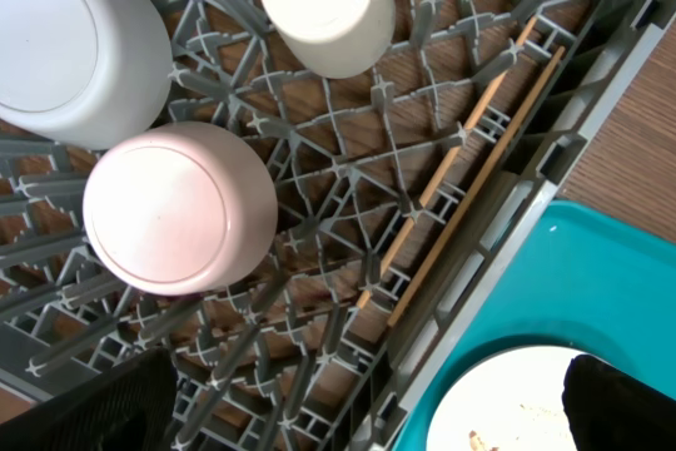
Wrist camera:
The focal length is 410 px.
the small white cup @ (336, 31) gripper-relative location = left: 17 mm, up: 70 mm and forward: 155 mm
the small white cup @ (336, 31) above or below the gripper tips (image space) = above
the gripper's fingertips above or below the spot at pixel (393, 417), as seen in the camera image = above
